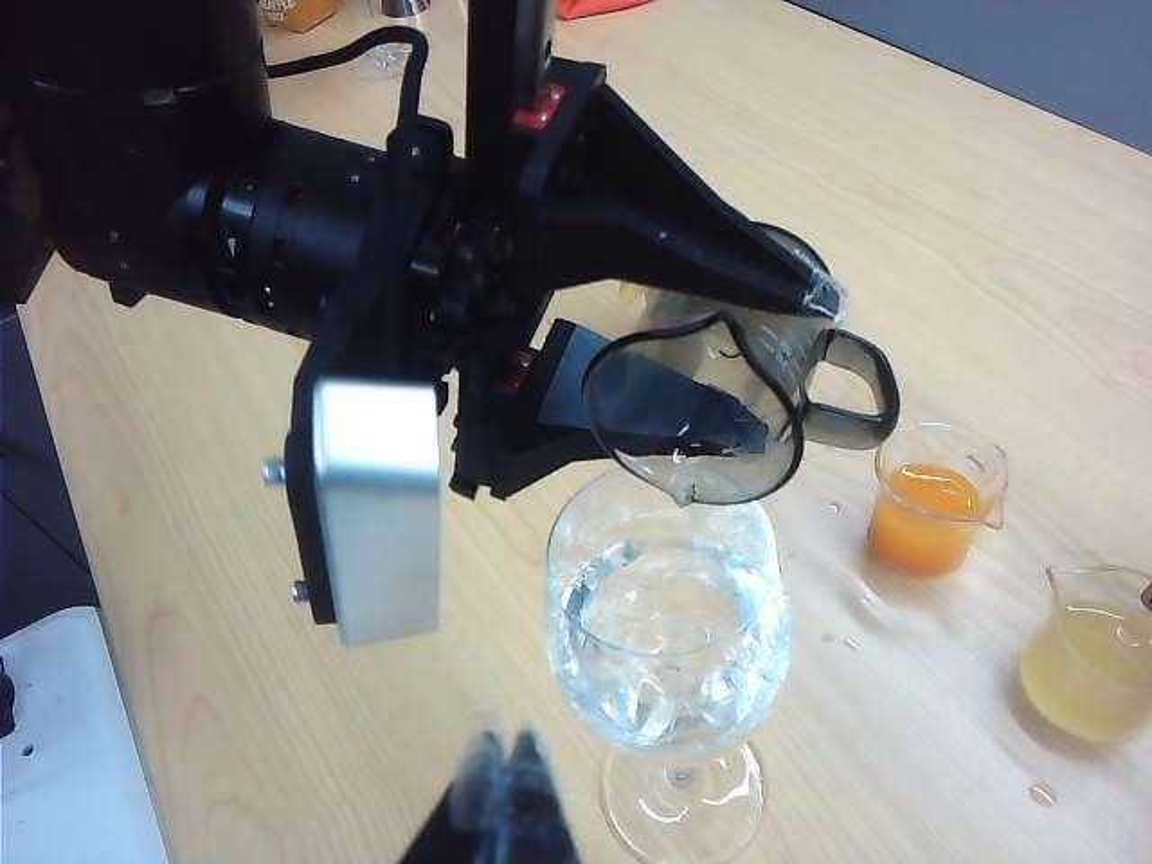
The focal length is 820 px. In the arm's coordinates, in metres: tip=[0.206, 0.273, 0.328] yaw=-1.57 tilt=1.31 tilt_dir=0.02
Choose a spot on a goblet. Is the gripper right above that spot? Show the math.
Goblet: pixel (670, 648)
Where the gripper would land: below the image
Gap right in the image ~ 0.021 m
Gap up in the image ~ 0.081 m
Image right, in the arm's axes = (cos(yaw), sin(yaw)) = (cos(-1.57), sin(-1.57)) = (0.001, -1.000)
Image up, in the arm's axes = (-sin(yaw), cos(yaw)) = (1.000, 0.001)
Move = gap right * image right + gap up * image up = 0.021 * (0.001, -1.000) + 0.081 * (1.000, 0.001) = (0.081, -0.021) m
Target = tip + move = (0.206, 0.273) + (0.081, -0.021) = (0.287, 0.252) m
Distance to move = sqrt(0.081**2 + (-0.021)**2) = 0.084 m
Lined up (within 0.02 m)? 0.084 >= 0.02, so no
